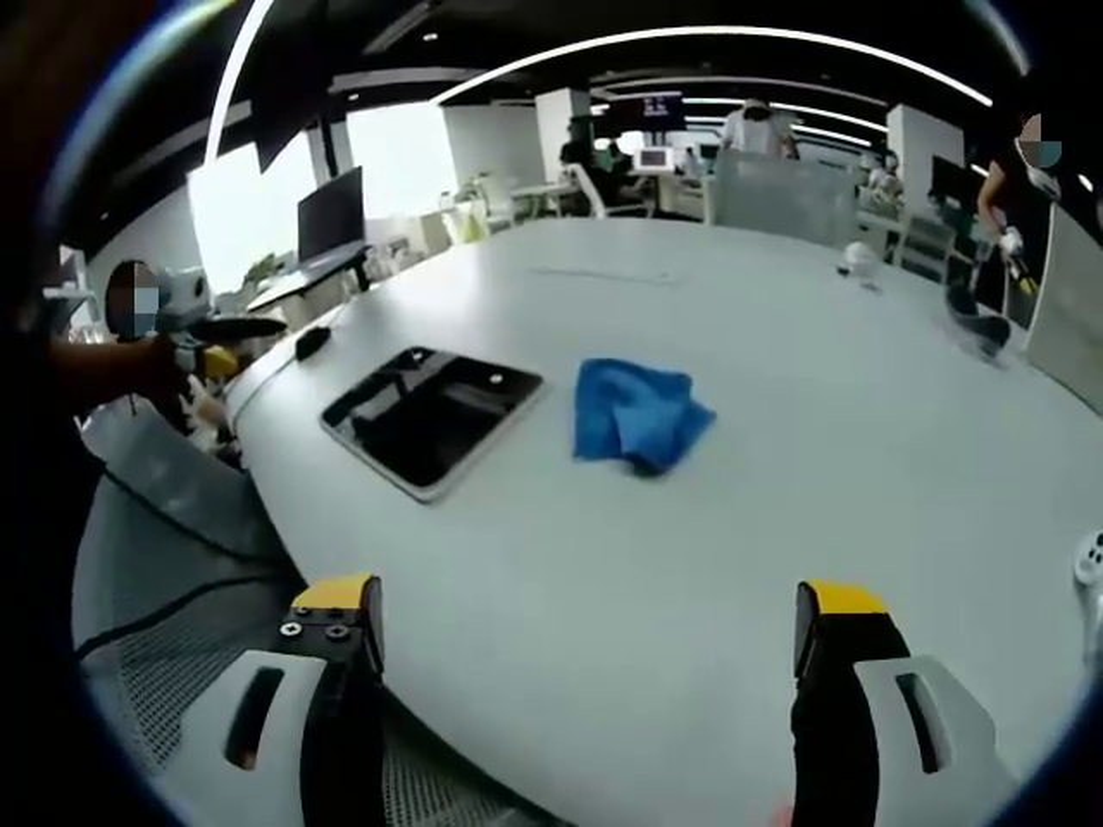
Q1. how wide would u say the blue cleaning cloth at <638, 414> is
A1. 103 mm

Q2. please estimate depth for the blue cleaning cloth at <638, 414>
A2. 260 mm

Q3. Estimate the camera's range to the computer mouse at <316, 336>.
A3. 536 mm

